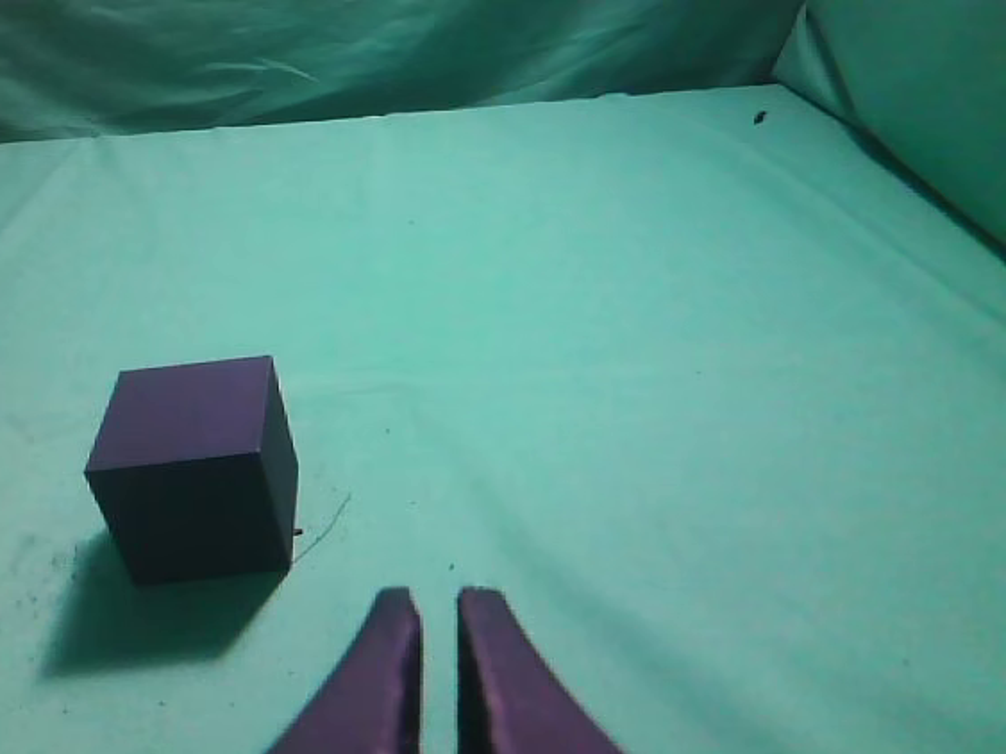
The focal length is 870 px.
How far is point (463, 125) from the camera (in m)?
0.632
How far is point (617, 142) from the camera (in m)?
0.585
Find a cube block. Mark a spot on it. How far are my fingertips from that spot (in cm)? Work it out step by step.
Where the fingertips would meet: pixel (429, 580), depth ~ 12.1 cm
Cube block: pixel (197, 465), depth ~ 26.4 cm
Forward = object depth - fingertip depth = 26.4 - 12.1 = 14.3 cm
Right of the fingertips ~ -7.1 cm
Down from the fingertips ~ -0.5 cm
Straight-line distance = sqrt(forward**2 + right**2 + down**2) = sqrt(14.3**2 + (-7.1)**2 + (-0.5)**2) = 16.0 cm
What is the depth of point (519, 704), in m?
0.086
